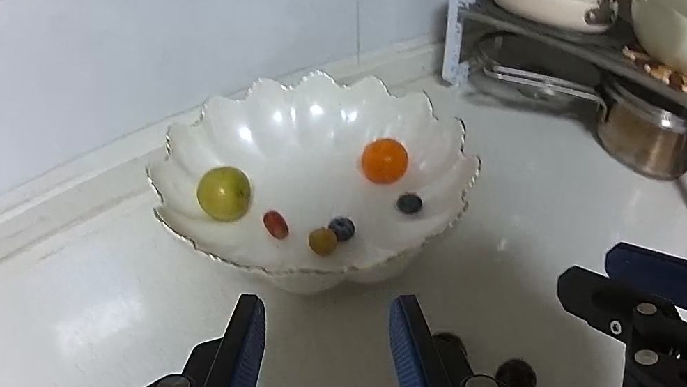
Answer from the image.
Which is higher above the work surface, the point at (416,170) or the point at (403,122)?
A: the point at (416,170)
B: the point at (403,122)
B
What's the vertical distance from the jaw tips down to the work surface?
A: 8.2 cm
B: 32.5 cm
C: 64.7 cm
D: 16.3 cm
D
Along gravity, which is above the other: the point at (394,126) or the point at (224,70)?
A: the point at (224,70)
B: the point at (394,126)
A
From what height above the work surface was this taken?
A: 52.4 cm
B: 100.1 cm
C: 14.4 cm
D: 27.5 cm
D
